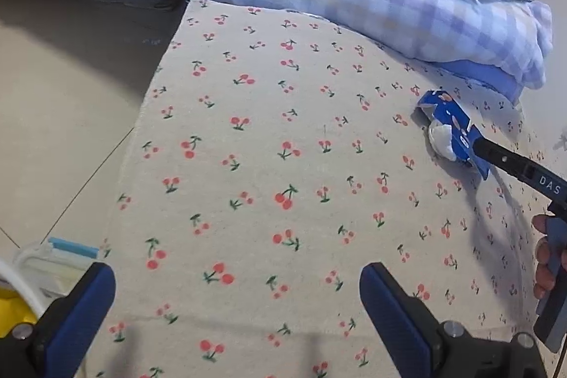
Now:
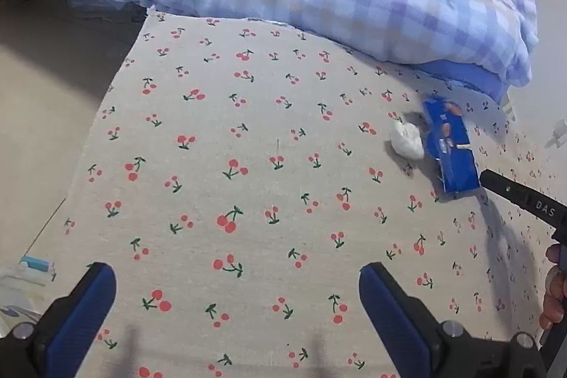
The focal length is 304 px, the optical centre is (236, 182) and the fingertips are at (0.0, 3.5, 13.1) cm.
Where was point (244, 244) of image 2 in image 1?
[300, 220]
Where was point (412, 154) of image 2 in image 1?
[438, 146]
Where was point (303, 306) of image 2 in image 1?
[351, 279]
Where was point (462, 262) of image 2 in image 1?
[481, 247]
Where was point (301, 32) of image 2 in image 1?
[336, 26]
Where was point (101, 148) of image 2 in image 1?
[155, 126]
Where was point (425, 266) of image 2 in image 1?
[451, 249]
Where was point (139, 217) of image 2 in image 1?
[199, 193]
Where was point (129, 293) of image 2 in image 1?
[193, 267]
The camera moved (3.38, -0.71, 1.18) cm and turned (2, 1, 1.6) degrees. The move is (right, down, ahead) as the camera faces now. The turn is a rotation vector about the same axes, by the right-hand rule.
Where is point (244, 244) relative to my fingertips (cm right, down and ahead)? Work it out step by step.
Same point in image 1: (300, 220)
Lens distortion: small
With the camera's turn undone = (300, 220) rotated by (-2, -1, -1.6) degrees = (296, 229)
Parallax in x = 296 - 244 = 52 px
Pixels from centre = 296 - 236 = 60 px
Depth = (focal length × move right - pixels from centre × move ahead) / parallax = (304 × 3.38 - 60 × 1.18) / 52 = (1027.52 - 70.8) / 52 = 956.72 / 52 = 18.4 cm
Right of the camera = (x - centre x) × depth / focal length = (244 - 236) × 18.4 / 304 = 0.5 cm
Down from the camera = (y - centre y) × depth / focal length = (244 - 182) × 18.4 / 304 = 3.8 cm
From the fingertips = (right, down, depth) - fingertips = (0.5, 3.8, 18.4) - (0.0, 3.5, 13.1) = (0.5, 0.3, 5.3) cm
If I closed now, would that point be between the fingertips? no
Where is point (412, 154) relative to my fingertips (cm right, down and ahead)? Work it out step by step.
Same point in image 1: (438, 146)
Lens distortion: too large to triangulate
Depth by eye ≈ 23.2 cm
Right of the camera ≈ 15.3 cm
Down from the camera ≈ -2.5 cm
From the fingertips = (right, down, depth) - fingertips = (15.3, -2.5, 23.2) - (0.0, 3.5, 13.1) = (15.3, -6.0, 10.1) cm
If I closed now, would that point be between the fingertips? no
